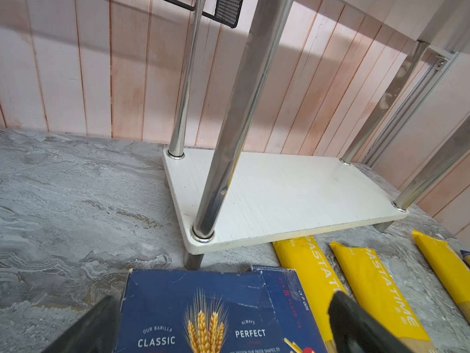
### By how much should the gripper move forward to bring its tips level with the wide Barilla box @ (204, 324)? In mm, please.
Approx. 47 mm.

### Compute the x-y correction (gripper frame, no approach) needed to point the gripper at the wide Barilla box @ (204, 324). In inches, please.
Left 0.7 in, down 3.7 in.

